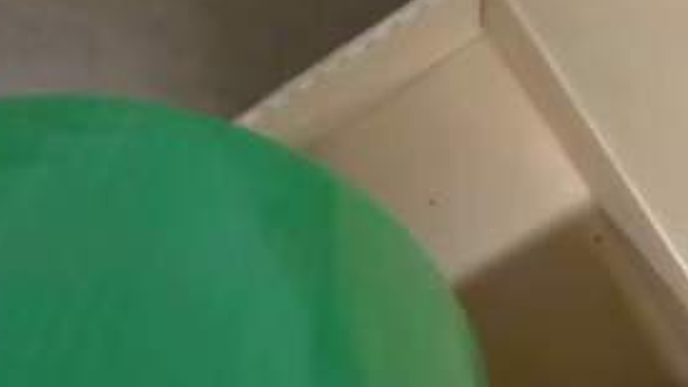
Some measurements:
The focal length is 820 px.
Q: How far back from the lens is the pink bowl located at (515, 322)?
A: no pink bowl visible
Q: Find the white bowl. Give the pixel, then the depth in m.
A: not in the image
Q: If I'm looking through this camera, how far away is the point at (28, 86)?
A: 0.396 metres
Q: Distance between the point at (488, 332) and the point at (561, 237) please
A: 0.053 metres
